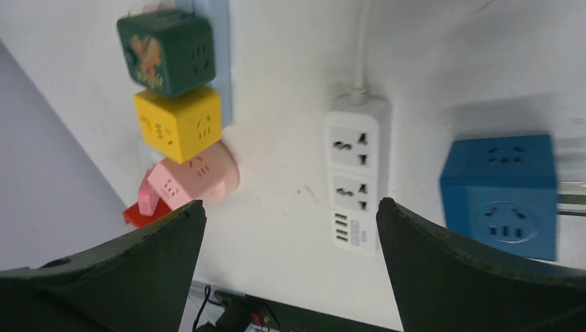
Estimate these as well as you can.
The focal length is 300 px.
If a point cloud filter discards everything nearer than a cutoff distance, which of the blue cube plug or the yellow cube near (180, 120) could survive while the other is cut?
the yellow cube
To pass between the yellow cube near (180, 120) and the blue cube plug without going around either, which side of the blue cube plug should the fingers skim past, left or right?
left
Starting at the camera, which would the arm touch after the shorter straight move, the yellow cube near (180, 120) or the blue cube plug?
the blue cube plug
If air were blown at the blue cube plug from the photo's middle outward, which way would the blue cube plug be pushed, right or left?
right
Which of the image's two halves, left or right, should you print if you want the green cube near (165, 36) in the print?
left
